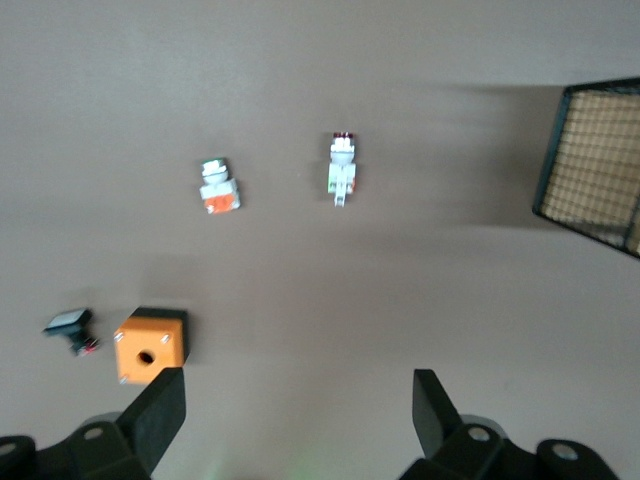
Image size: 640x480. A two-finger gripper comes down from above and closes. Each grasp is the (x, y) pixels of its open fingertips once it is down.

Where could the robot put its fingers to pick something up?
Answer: [[197, 189], [243, 179]]

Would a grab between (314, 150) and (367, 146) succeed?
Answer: Yes

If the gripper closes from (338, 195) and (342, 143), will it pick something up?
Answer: No

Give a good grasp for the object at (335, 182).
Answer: [[320, 165], [361, 169]]

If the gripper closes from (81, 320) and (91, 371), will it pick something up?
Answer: No

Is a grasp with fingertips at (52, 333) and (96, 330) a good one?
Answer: Yes

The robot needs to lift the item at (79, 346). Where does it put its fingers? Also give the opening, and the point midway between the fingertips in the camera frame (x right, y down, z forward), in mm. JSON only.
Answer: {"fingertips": [[76, 304], [87, 357]], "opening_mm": 85, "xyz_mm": [-338, 122, 539]}

